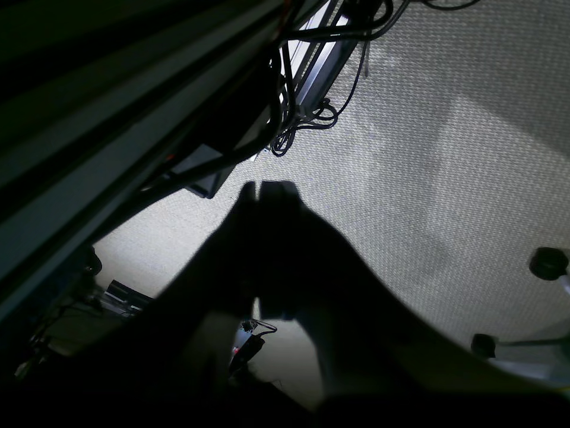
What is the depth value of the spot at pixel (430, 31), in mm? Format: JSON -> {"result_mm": 419}
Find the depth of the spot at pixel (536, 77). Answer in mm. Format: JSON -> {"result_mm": 422}
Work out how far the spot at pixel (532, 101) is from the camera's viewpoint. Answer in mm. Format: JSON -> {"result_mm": 440}
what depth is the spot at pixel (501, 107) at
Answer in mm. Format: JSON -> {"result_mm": 456}
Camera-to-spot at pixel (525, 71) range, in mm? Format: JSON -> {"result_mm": 421}
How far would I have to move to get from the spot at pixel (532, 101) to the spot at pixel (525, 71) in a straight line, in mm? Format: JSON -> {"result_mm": 44}
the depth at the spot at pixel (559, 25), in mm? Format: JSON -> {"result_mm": 383}
